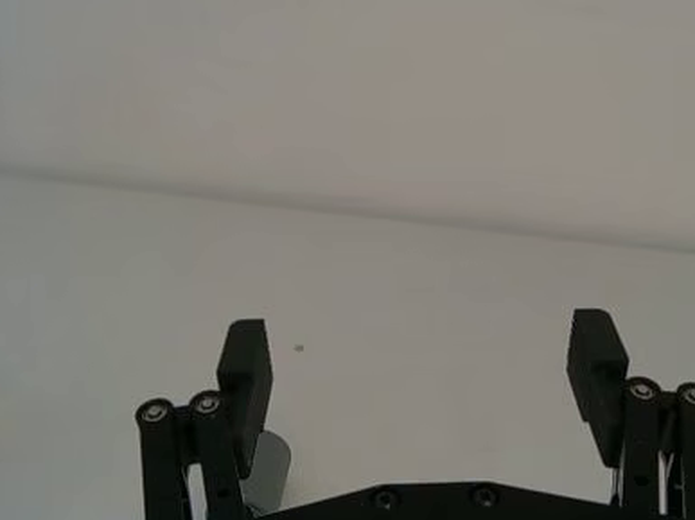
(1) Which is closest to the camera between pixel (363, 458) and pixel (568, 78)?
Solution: Pixel (363, 458)
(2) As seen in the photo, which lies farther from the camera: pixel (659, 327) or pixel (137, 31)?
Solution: Pixel (137, 31)
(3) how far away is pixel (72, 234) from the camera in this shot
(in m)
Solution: 0.513 m
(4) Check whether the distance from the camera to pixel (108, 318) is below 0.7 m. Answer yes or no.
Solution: Yes
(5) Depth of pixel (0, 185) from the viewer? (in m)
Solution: 0.569 m
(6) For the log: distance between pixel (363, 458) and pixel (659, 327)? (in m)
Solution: 0.212 m
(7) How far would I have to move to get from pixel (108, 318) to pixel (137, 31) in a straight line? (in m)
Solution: 0.217 m
